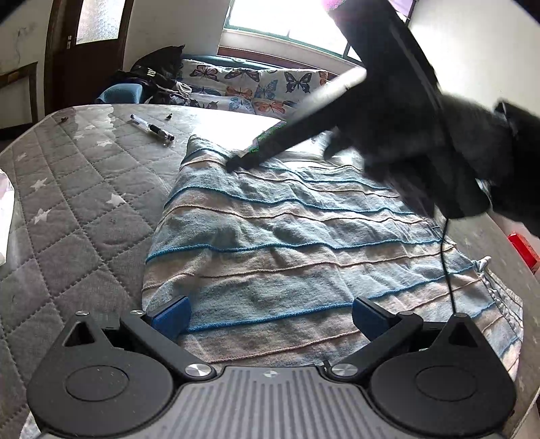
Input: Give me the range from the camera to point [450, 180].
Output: Point [450, 180] appears at a camera distance of 13.2 cm.
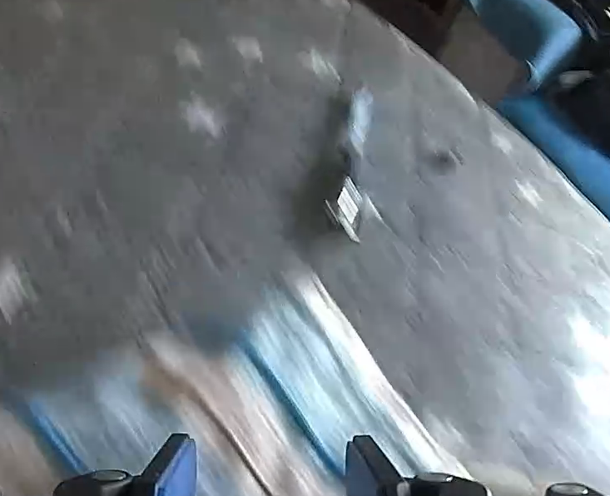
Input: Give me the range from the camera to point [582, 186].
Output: Point [582, 186] appears at a camera distance of 114.3 cm.
